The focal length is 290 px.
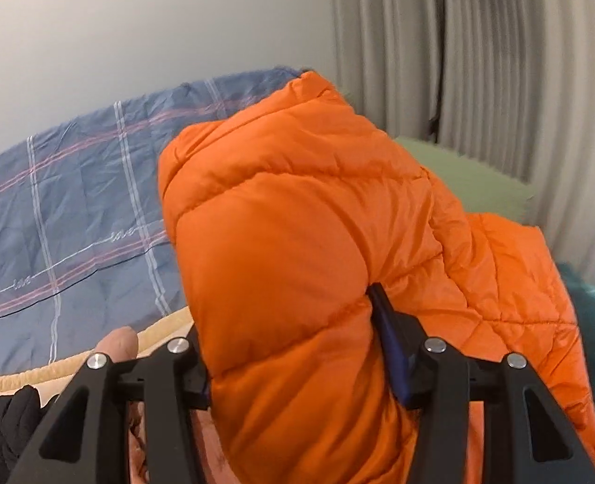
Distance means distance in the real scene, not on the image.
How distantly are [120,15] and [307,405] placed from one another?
3.542 feet

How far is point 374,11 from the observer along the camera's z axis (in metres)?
0.82

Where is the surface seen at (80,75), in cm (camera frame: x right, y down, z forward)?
(-69.1, -49.4, 58.4)

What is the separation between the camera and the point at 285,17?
869 mm

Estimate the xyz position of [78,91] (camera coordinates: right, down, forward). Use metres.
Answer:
(-0.693, -0.445, 0.601)

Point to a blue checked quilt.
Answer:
[47,224]

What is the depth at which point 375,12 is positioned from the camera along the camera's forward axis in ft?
2.69

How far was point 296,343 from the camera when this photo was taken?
0.270 ft

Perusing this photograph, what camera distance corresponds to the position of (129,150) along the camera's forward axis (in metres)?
0.66

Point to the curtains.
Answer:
(539, 84)

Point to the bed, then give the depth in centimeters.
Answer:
(165, 331), 45.0 centimeters

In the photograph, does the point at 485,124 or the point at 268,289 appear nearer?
the point at 268,289

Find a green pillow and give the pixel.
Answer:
[469,177]

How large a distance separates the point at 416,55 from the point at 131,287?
3.748ft

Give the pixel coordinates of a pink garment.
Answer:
[119, 343]

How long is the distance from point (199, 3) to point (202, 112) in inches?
17.64

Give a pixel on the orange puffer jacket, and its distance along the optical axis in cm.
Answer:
[305, 248], 8.7 cm

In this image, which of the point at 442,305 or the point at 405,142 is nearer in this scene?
the point at 442,305

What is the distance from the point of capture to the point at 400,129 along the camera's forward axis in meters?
0.99

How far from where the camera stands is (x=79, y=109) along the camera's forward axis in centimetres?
62.5

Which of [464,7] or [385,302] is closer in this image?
[385,302]

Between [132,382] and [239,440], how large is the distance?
3.6 cm

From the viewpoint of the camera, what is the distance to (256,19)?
32.34 inches
